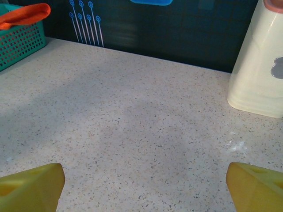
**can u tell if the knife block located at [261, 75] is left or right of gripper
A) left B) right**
B

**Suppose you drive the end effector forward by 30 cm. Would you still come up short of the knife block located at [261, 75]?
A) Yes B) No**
B

